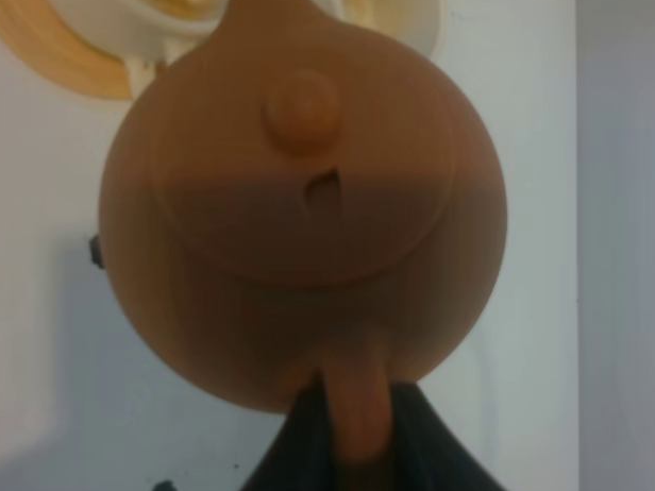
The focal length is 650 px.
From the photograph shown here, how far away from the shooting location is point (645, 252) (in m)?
0.385

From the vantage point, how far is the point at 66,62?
185mm

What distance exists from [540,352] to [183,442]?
0.218 metres

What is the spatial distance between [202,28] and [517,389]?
257mm

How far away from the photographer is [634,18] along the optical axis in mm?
380

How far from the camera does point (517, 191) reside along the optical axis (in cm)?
34.2

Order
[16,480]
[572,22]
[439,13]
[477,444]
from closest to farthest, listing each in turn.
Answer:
[16,480] < [439,13] < [477,444] < [572,22]

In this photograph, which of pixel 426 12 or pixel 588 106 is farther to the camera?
pixel 588 106

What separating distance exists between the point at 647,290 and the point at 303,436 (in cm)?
34.9

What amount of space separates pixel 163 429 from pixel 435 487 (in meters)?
0.148

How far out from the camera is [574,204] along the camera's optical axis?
37.9 centimetres

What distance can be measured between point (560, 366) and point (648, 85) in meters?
0.170

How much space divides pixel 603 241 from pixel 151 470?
310 mm

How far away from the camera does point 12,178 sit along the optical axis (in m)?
0.179

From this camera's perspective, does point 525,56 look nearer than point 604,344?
Yes

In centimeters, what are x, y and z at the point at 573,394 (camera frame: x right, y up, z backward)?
(14.3, -8.7, -37.9)

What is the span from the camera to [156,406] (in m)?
0.208

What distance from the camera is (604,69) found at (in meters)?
0.397

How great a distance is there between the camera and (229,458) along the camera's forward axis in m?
0.227

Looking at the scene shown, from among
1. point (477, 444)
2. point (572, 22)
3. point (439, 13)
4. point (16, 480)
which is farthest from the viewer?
point (572, 22)

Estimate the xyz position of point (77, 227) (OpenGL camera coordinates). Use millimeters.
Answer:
(-73, 5, -191)

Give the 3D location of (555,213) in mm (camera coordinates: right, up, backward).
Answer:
(129, 18, -367)

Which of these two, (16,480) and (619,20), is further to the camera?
(619,20)
